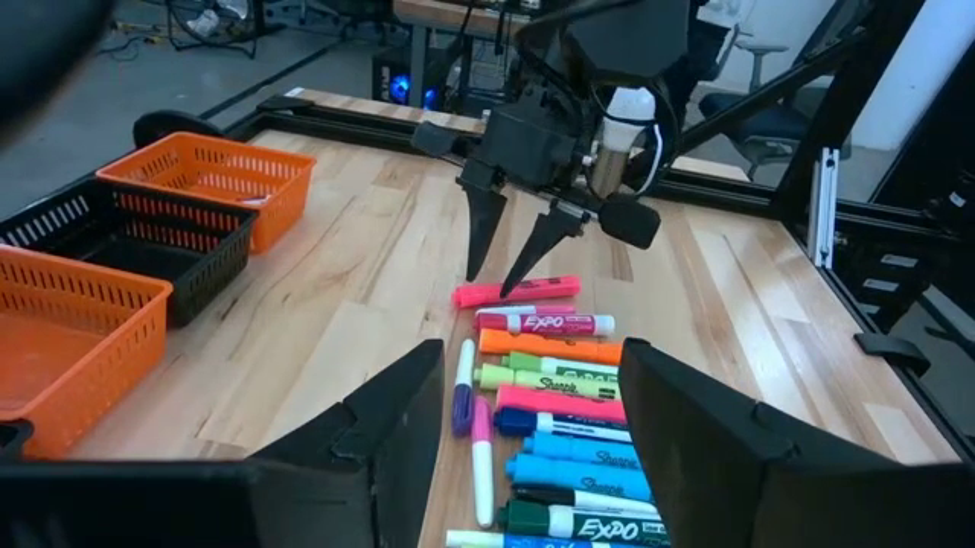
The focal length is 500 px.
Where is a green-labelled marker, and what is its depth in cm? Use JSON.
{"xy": [526, 518], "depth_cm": 27.1}
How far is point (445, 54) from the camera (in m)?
2.613
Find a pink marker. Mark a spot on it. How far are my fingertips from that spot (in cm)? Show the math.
Where the fingertips would meet: pixel (536, 364), depth: about 11.0 cm
Pink marker: pixel (546, 324), depth: about 40.5 cm
Ahead = object depth - fingertip depth = 40.5 - 11.0 = 29.5 cm
Right of the fingertips: about 3.5 cm
Down from the fingertips: about 1.9 cm
Distance = sqrt(ahead^2 + right^2 + down^2) = sqrt(29.5^2 + 3.5^2 + 1.9^2) = 29.8 cm
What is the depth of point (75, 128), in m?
2.464
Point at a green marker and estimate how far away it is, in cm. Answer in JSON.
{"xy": [492, 375], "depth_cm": 35.5}
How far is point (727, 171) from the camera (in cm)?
77.5
